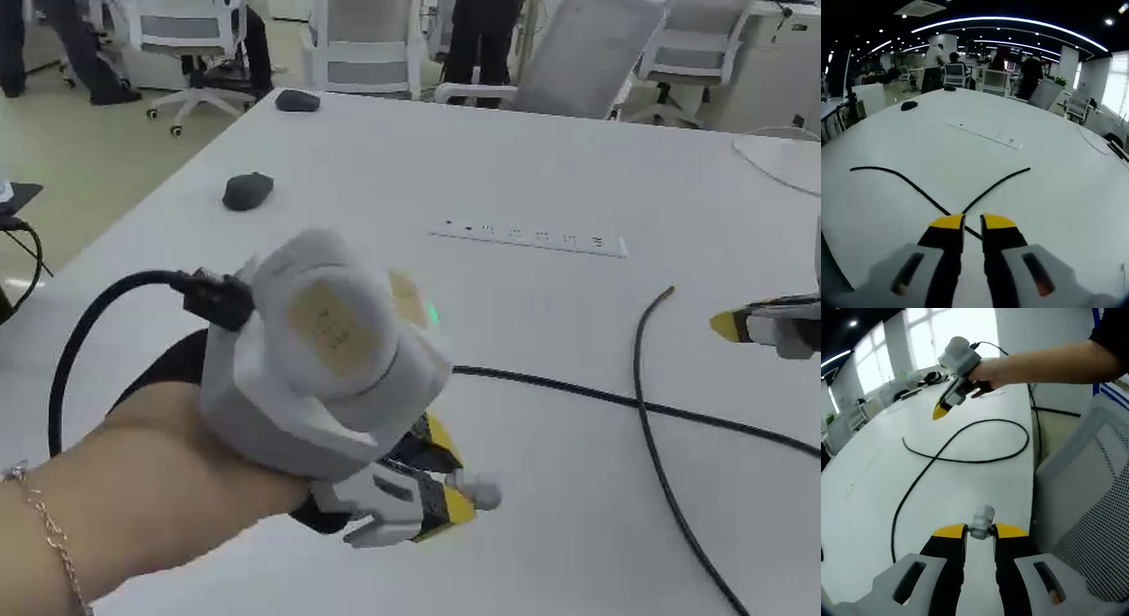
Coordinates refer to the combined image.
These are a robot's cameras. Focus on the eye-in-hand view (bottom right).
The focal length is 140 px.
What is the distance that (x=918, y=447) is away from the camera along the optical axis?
1.439 ft

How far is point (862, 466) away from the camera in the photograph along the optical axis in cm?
42.1

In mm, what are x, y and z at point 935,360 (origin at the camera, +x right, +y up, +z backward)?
(-761, 1917, -1956)

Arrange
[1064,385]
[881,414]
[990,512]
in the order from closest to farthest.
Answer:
1. [990,512]
2. [881,414]
3. [1064,385]

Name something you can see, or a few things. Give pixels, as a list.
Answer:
- cable gland [982,518]

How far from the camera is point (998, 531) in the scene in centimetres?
9.3

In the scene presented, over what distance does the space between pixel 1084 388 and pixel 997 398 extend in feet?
6.393

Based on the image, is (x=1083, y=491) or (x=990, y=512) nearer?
(x=990, y=512)

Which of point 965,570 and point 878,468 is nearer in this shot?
point 965,570

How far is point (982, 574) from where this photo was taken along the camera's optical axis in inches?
6.62

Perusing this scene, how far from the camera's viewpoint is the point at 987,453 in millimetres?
368

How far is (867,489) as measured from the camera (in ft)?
1.078

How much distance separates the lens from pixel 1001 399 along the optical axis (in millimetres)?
646

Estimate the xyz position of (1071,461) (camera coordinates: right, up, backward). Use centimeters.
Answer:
(18.9, 0.1, -22.0)

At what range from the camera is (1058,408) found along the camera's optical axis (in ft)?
6.002

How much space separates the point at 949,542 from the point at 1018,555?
1.76 inches

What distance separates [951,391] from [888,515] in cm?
32.0

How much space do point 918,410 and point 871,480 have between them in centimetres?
50.7
